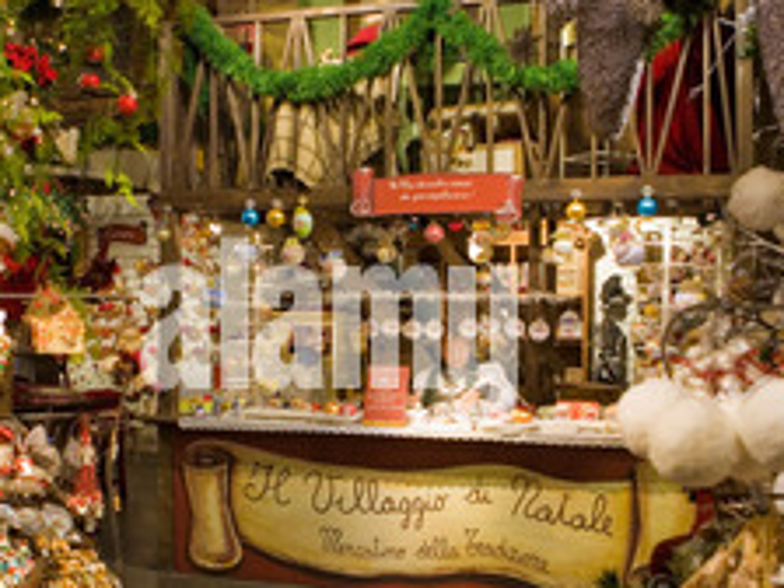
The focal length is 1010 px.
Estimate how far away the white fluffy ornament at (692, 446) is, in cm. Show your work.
Opposite edges: (692, 393), (692, 489)
Physical size ≈ 18.3 cm
Size in pixels = 489 - 393 = 96 px
Depth = focal length × physical size / size in pixels = 1010 × 18.3 / 96 = 192.5 cm
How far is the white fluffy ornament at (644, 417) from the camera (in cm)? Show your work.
Opposite edges: (673, 379), (631, 452)
Physical size ≈ 17.1 cm
Size in pixels = √((673 - 631)² + (452 - 379)²) = 84 px
Depth = focal length × physical size / size in pixels = 1010 × 17.1 / 84 = 205.6 cm
